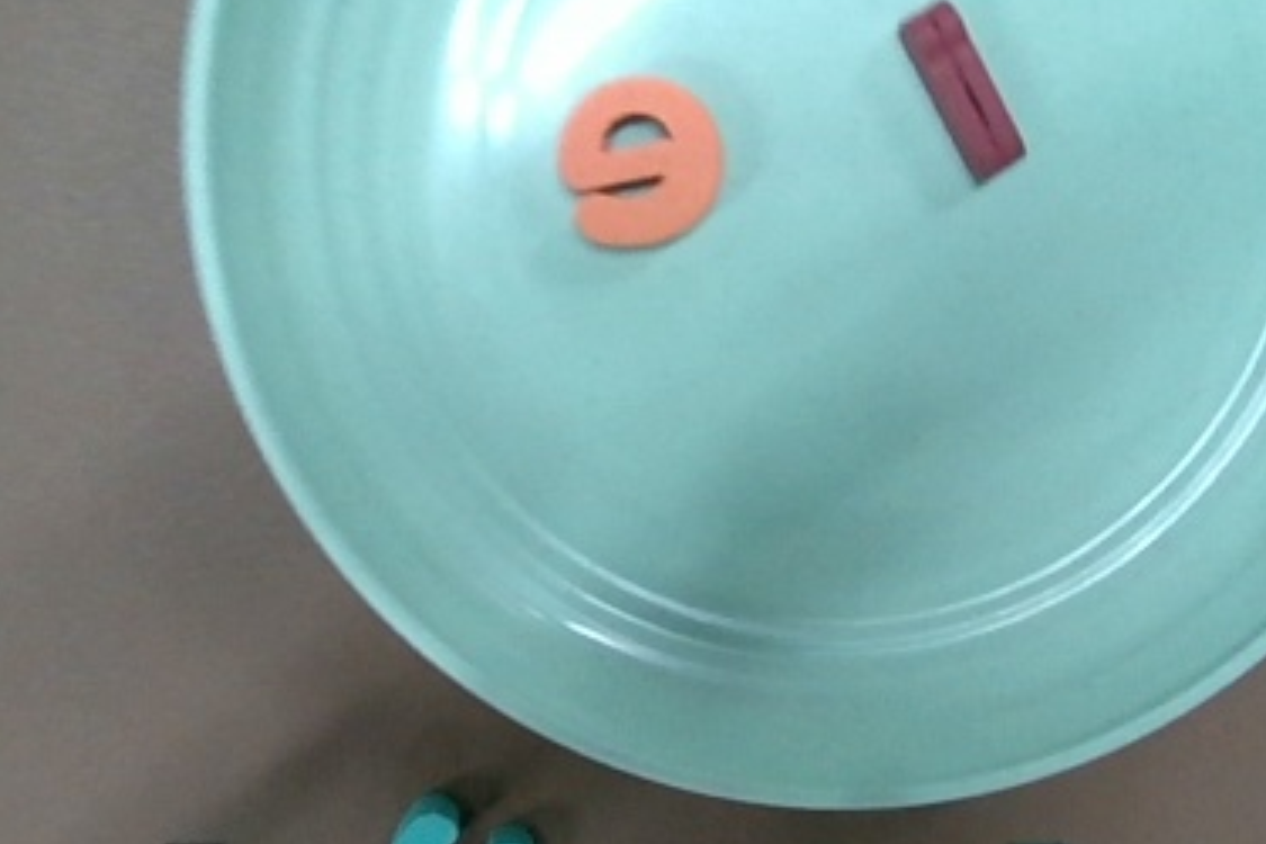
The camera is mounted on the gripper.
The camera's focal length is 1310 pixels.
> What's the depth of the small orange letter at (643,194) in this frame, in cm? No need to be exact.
21 cm.
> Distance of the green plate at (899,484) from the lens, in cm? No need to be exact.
22 cm.
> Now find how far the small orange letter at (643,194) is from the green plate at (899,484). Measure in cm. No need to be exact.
6 cm.
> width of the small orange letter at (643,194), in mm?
25 mm.
